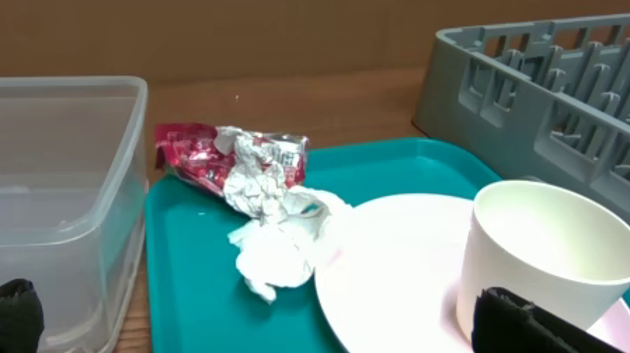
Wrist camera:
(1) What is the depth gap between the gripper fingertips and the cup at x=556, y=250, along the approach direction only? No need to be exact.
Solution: Roughly 14 centimeters.
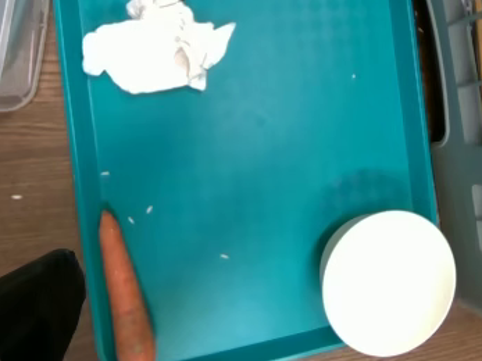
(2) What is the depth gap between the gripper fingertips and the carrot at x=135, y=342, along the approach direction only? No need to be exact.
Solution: Roughly 16 centimeters.
